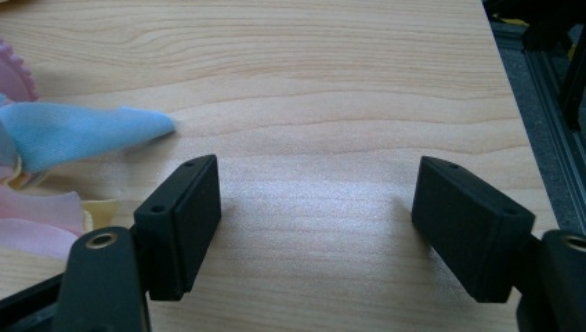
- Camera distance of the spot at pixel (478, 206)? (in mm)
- The depth is 63mm.
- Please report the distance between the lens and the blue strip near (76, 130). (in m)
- It's 0.092m away.
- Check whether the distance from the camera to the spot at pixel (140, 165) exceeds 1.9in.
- yes
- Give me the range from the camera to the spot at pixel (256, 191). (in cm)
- I'd estimate 10.8cm.
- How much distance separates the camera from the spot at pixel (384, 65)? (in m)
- Roughly 0.138m from the viewpoint.
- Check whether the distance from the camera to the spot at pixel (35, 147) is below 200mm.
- yes
